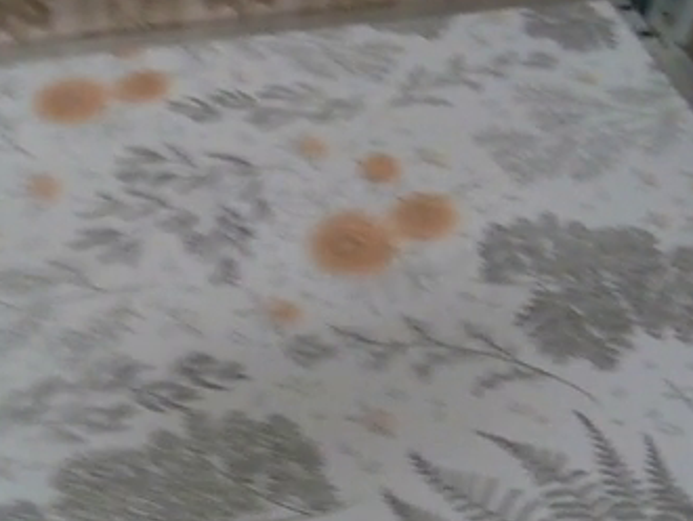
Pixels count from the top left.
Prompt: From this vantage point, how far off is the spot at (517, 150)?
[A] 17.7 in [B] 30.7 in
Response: A

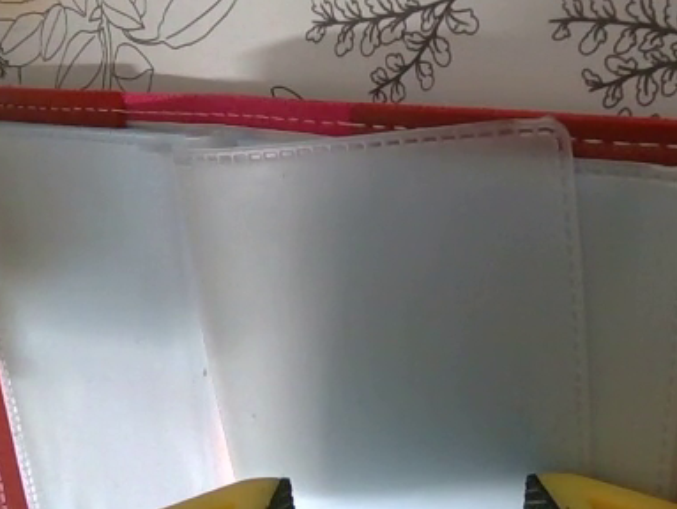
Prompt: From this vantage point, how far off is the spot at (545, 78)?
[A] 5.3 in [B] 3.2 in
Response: B

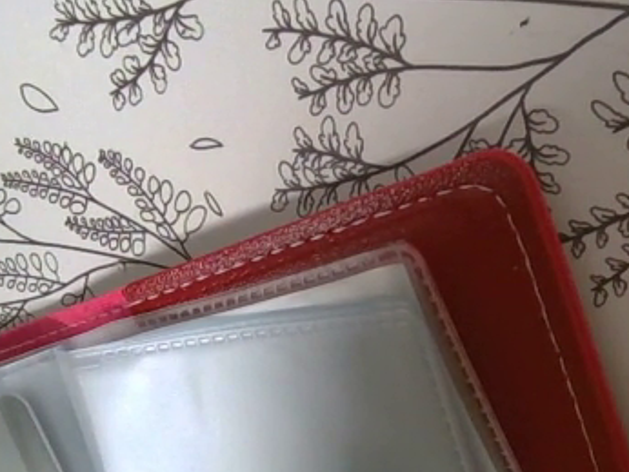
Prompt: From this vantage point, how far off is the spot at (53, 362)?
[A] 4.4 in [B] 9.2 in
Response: A

